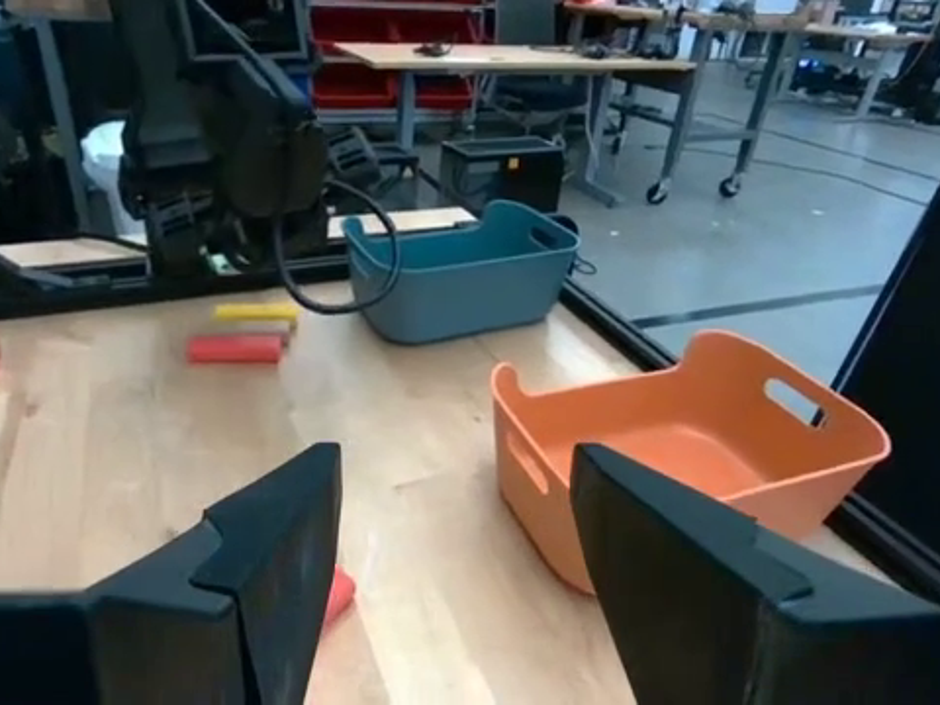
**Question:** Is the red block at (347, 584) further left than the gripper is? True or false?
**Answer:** True

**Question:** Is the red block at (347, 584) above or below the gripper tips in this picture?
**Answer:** In the picture, the red block at (347, 584) is below the gripper tips.

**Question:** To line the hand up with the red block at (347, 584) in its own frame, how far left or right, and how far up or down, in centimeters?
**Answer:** To center the red block at (347, 584) on the tool axis, the gripper moves 3.9 cm to the left and 17.2 cm down.

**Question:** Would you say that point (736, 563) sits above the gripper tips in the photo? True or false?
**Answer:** False.

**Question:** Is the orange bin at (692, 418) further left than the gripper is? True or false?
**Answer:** False

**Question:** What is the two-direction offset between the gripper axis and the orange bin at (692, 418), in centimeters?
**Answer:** Aligning the claw with the orange bin at (692, 418) in the gripper's frame takes 20.0 cm to the right and 14.8 cm down.

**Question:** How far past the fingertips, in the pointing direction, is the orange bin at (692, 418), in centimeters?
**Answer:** In the gripper's forward direction, the gap from the tips to the orange bin at (692, 418) measures 31.9 cm.

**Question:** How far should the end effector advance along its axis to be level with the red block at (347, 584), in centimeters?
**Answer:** Measured along the approach axis, the fingertips are short of the red block at (347, 584) by 17.2 cm.

